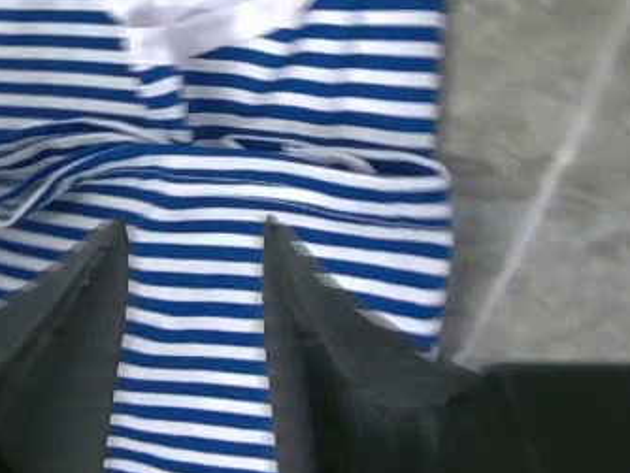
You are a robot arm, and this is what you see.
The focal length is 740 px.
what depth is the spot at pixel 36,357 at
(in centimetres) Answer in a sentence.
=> In camera coordinates, the spot at pixel 36,357 has a depth of 8.0 centimetres.
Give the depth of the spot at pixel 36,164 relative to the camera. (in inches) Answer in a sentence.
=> The estimated depth of the spot at pixel 36,164 from the camera is 10.6 inches.
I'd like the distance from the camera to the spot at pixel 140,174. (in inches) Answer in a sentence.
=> The z-distance from the camera to the spot at pixel 140,174 is 10.3 inches.
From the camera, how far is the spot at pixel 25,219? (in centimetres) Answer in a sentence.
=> Looking through the camera, the spot at pixel 25,219 is about 28.0 centimetres away.
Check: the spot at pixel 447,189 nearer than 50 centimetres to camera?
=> Yes
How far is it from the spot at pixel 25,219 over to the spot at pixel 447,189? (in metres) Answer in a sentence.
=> The direct distance between the spot at pixel 25,219 and the spot at pixel 447,189 works out to 0.160 metres.
